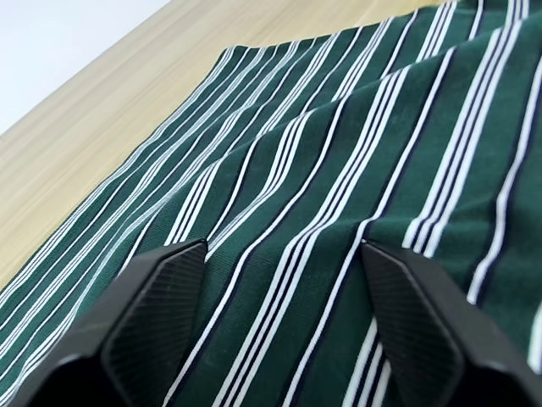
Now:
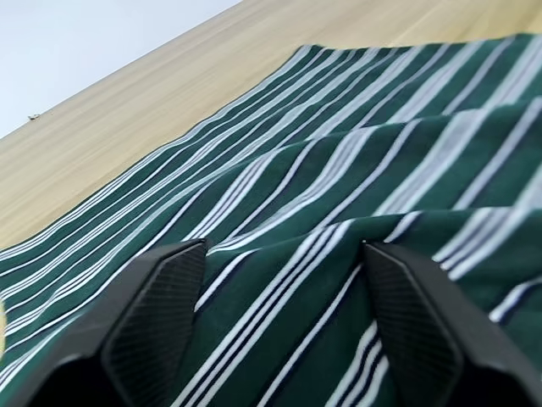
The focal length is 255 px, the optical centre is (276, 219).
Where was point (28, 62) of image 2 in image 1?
out of view
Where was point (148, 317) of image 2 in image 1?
on the gripper
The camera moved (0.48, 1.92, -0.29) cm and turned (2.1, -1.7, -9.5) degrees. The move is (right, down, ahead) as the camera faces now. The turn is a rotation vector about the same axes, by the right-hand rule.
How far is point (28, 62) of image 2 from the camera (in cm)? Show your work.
Same point in image 1: out of view, so can't triangulate
Depth ≈ 46.7 cm
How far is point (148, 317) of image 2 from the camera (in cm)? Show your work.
Same point in image 1: it moves with the camera, so can't triangulate
Depth ≈ 6.2 cm
